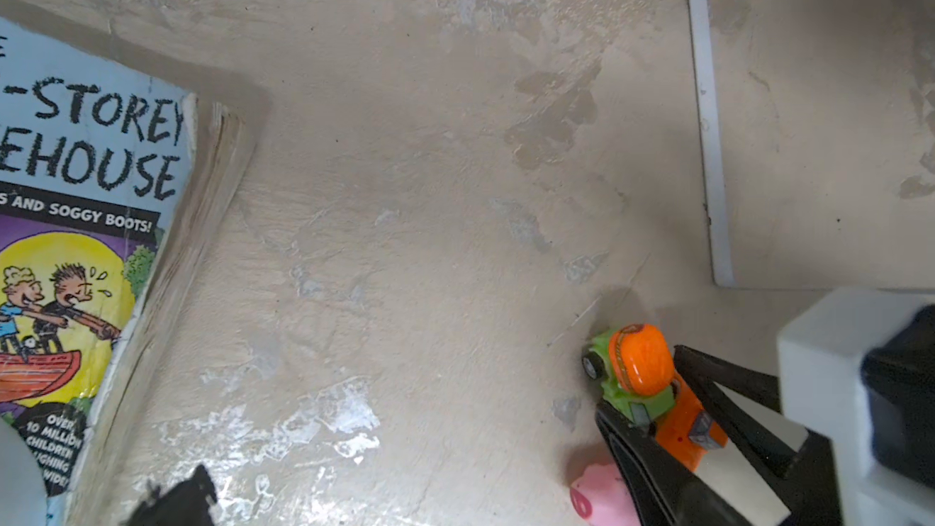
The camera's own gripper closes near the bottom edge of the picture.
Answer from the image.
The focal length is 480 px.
remaining gripper advance to the orange car at column 687, row 430? Roughly 11.2 centimeters
Looking at this frame, should the TCP go left to align with the orange car at column 687, row 430? True or false? False
